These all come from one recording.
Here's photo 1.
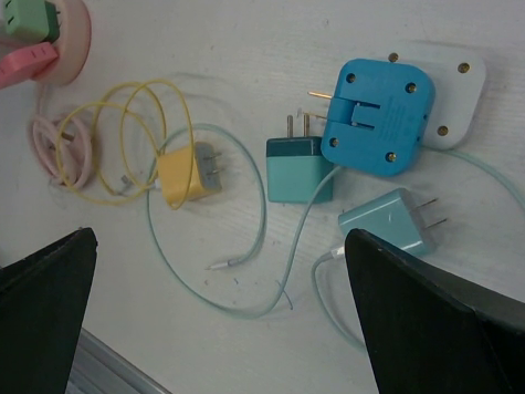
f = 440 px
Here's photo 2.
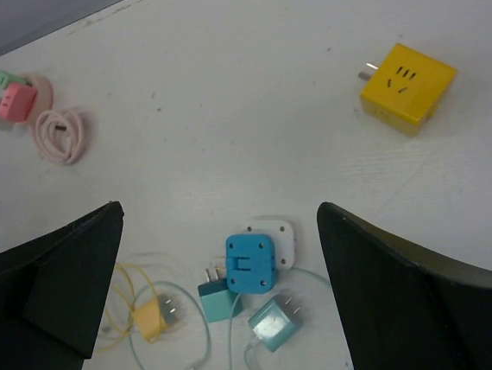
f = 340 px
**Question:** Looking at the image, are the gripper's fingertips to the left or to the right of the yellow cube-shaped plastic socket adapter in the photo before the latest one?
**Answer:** right

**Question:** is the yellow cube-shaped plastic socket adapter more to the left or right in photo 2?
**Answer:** right

